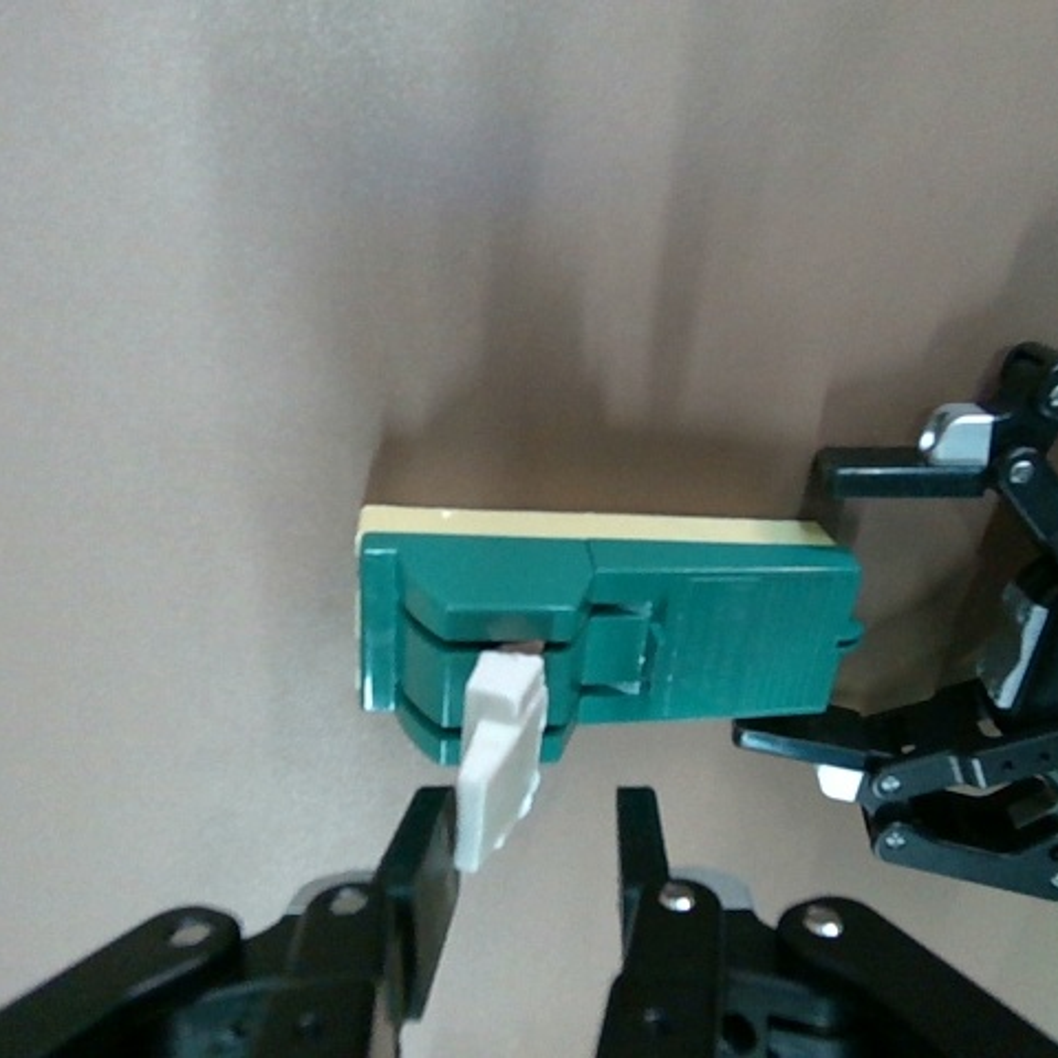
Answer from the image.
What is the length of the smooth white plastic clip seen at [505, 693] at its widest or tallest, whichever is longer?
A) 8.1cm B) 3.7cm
B
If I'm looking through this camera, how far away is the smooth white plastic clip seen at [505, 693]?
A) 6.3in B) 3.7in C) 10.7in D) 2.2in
A
